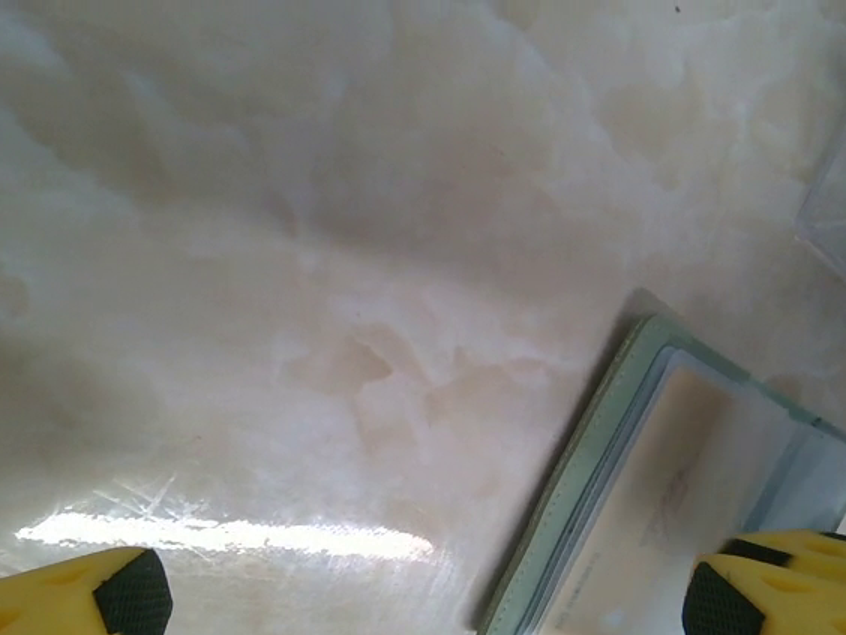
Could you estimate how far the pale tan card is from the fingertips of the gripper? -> 10.7 cm
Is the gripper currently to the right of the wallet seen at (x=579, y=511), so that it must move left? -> no
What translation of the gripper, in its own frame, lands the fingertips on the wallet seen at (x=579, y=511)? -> right 4.3 cm, down 3.5 cm and forward 5.9 cm
